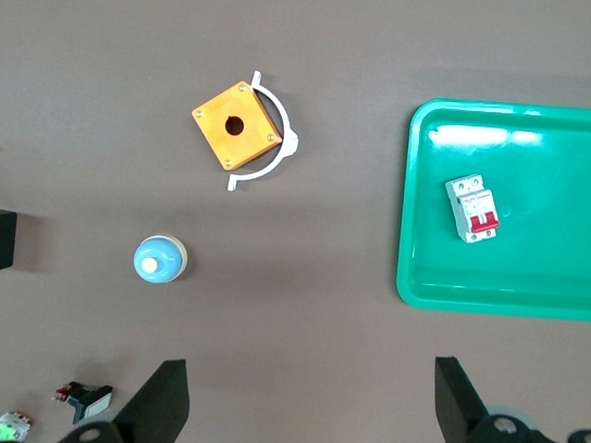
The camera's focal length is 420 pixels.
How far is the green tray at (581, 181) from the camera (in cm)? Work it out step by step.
Physical span ≈ 26.2 cm
Edges: (532, 316), (547, 107)
Span in the image = √((547 - 532)² + (316 - 107)²) = 210 px
Distance from the camera = focal length × physical span / span in the image = 420 × 26.2 / 210 = 52.4 cm
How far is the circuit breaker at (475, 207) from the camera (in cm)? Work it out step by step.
Physical span ≈ 4.9 cm
Edges: (454, 214), (493, 203)
Span in the image = √((493 - 454)² + (214 - 203)²) = 41 px
Distance from the camera = focal length × physical span / span in the image = 420 × 4.9 / 41 = 50.2 cm
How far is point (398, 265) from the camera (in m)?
0.53
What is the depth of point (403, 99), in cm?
53.1
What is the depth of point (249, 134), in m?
0.48
